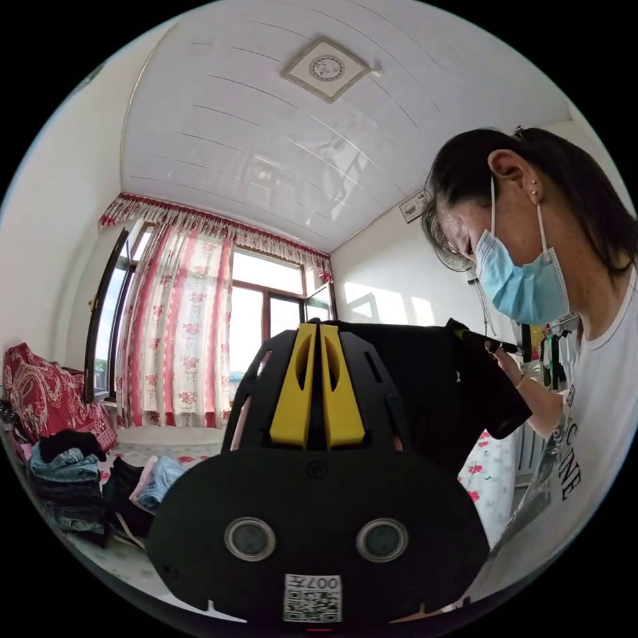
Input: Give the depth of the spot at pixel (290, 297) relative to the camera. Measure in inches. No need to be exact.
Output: 109 in.
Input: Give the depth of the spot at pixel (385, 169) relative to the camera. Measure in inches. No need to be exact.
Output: 64 in.
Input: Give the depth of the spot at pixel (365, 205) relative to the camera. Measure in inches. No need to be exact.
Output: 86 in.
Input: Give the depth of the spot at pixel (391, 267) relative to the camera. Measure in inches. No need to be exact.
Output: 85 in.
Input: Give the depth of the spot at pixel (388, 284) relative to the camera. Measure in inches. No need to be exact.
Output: 85 in.
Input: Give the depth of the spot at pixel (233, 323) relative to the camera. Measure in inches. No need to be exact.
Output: 84 in.
